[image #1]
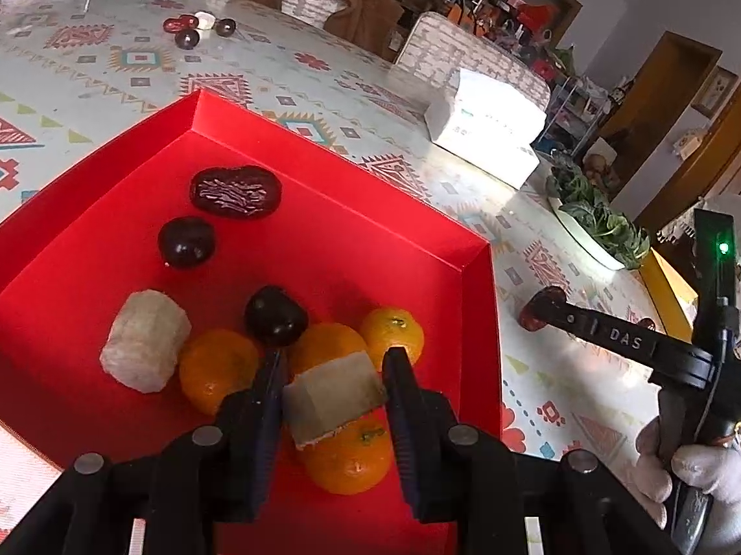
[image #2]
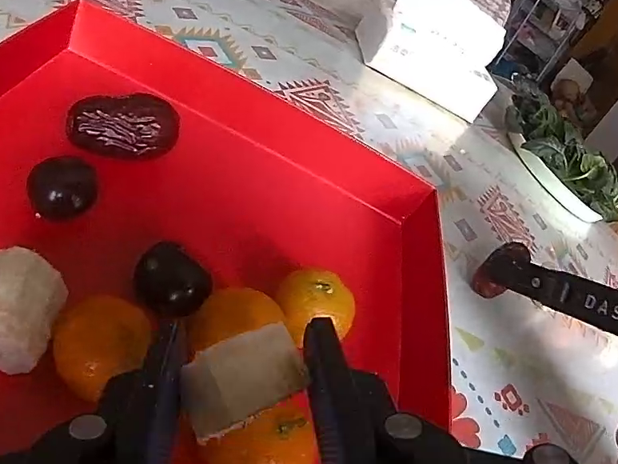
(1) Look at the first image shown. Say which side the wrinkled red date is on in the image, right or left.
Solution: left
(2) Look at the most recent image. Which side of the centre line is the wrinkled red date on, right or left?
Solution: left
